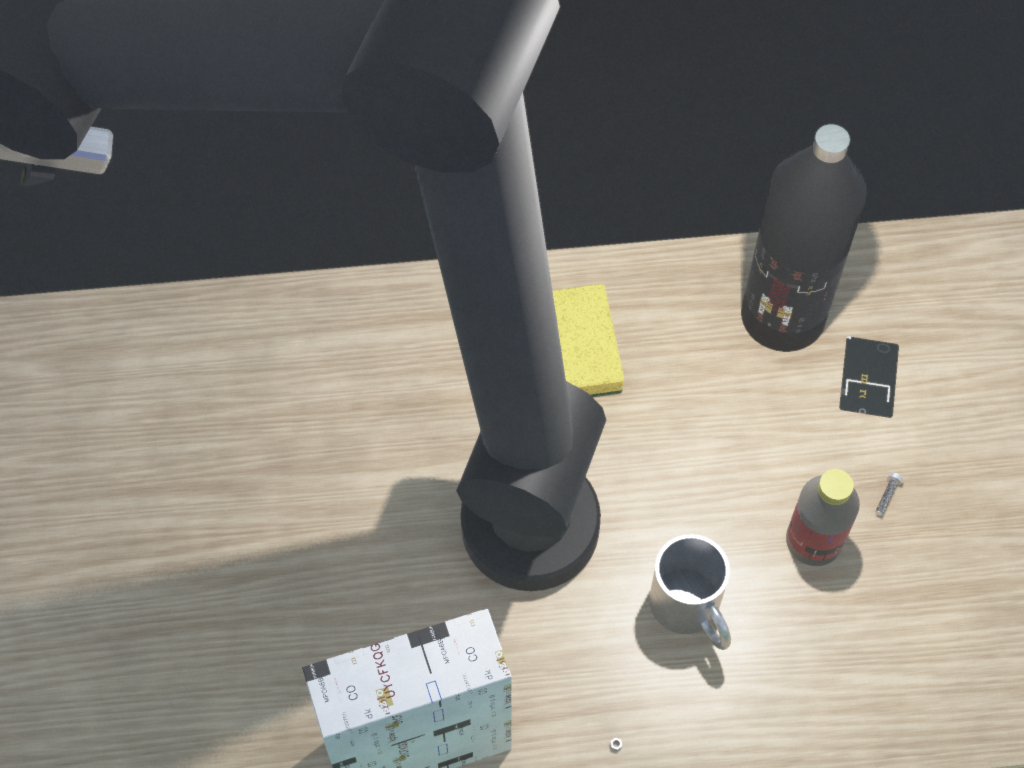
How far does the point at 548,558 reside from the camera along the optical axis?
1.64 meters

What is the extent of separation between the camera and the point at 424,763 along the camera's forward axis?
153.8 centimetres

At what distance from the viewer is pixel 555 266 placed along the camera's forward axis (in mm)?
1830

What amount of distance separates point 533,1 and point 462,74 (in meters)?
0.08

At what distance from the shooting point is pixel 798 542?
1.65 meters

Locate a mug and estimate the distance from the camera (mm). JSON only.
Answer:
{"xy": [691, 580], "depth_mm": 1664}

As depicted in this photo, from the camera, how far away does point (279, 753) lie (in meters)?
1.59

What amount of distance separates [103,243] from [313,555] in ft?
3.87

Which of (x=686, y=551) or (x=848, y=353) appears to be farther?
(x=848, y=353)

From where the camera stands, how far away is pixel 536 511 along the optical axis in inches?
59.33

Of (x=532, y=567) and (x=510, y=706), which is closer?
(x=510, y=706)

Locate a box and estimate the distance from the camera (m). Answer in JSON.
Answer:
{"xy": [416, 698], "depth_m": 1.395}

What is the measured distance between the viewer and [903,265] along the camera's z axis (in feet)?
6.01

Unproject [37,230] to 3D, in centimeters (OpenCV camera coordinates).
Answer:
(-74.0, -23.9, 271.6)

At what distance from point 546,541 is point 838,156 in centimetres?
44.2

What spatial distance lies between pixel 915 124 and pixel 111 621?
66.16 inches

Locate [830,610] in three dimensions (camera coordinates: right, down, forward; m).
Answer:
(0.303, 0.215, 1.654)

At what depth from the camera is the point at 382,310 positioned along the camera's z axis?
71.09 inches

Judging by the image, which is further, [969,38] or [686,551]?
[969,38]
